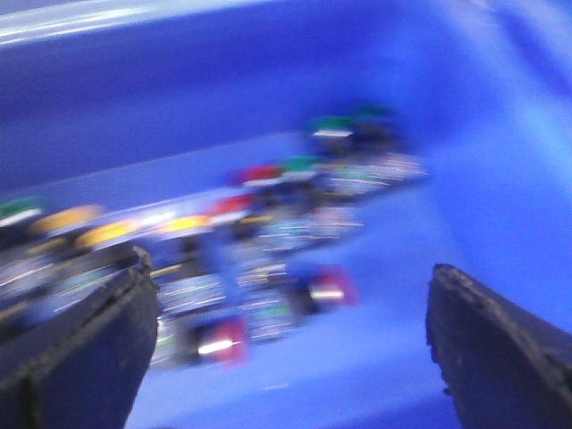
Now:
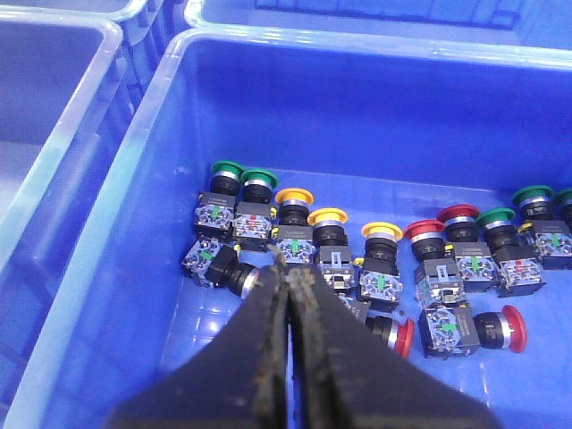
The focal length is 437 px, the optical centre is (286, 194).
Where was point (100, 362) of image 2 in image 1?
out of view
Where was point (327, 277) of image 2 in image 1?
hidden
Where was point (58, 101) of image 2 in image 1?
out of view
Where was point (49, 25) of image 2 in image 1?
out of view
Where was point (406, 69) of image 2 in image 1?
[120, 41]
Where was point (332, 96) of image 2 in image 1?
[50, 94]
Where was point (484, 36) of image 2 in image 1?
out of view
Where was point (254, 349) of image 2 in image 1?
on the gripper
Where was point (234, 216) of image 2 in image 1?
out of view
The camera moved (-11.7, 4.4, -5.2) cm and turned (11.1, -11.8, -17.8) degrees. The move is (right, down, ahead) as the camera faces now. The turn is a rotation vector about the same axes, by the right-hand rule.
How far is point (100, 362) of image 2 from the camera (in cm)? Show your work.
Match in image 1: out of view, so can't triangulate
Depth ≈ 24.7 cm
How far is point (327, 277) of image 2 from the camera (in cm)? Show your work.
Match in image 1: hidden, so can't triangulate
Depth ≈ 37.5 cm
